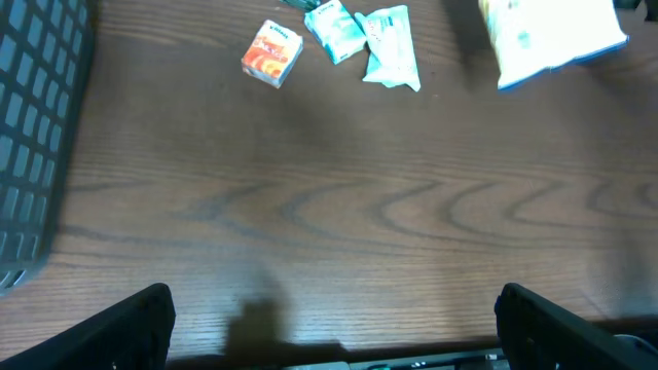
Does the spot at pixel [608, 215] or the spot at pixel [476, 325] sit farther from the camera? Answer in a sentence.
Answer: Between the spot at pixel [608, 215] and the spot at pixel [476, 325], the one lying at greater depth is the spot at pixel [608, 215].
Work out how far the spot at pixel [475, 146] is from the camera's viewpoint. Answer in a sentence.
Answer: The spot at pixel [475, 146] lies at roughly 47.4 centimetres from the camera.
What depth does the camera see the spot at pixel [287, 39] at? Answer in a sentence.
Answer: The camera sees the spot at pixel [287, 39] at a depth of 42.6 centimetres.
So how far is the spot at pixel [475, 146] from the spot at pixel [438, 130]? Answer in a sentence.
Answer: A straight line from the spot at pixel [475, 146] to the spot at pixel [438, 130] would be 5.9 centimetres long.
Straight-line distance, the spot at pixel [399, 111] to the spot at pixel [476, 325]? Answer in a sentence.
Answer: The segment joining the spot at pixel [399, 111] and the spot at pixel [476, 325] has a length of 29.8 centimetres.
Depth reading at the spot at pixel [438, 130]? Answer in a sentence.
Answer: The range from the camera to the spot at pixel [438, 130] is 46.9 centimetres.
